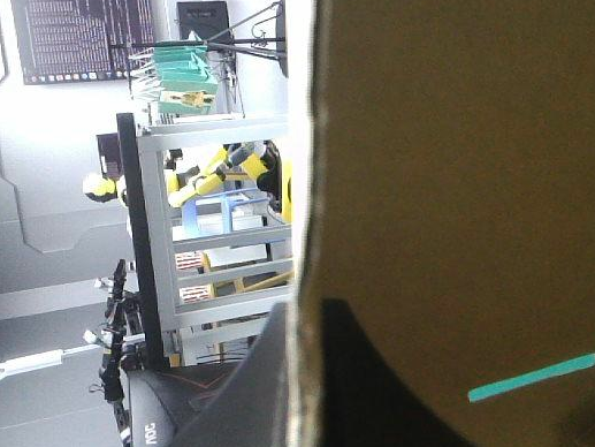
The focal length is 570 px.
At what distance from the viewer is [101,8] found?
3.67m

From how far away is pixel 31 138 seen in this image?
375.7 cm

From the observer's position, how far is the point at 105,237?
4059mm

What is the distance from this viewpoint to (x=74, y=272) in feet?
13.39

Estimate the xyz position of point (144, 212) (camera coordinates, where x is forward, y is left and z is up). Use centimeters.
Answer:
(139.5, 37.3, 2.7)

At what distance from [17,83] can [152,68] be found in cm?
145.2

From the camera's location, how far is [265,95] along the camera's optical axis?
371.4 centimetres

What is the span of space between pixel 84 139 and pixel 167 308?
271.9 cm

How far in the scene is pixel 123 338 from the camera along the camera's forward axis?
1.65 metres

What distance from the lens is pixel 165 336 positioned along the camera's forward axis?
4.945ft

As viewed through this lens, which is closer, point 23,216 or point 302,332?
point 302,332

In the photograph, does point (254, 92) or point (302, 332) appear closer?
point (302, 332)

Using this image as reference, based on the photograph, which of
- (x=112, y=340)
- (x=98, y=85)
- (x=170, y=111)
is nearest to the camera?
(x=112, y=340)

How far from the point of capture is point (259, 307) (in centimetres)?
155.8

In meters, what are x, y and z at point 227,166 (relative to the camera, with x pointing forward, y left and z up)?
(2.717, 0.336, 0.274)

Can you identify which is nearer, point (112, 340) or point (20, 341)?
point (112, 340)

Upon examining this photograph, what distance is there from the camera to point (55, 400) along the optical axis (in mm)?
3179

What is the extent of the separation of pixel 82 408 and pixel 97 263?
4.067 ft

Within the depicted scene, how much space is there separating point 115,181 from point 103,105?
0.71m

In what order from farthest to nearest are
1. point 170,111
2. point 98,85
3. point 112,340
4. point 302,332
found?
point 98,85 → point 170,111 → point 112,340 → point 302,332

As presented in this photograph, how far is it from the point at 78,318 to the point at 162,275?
9.243ft

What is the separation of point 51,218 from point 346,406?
4199 millimetres

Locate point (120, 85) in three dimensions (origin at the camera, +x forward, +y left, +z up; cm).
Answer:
(378.7, 118.1, 92.0)
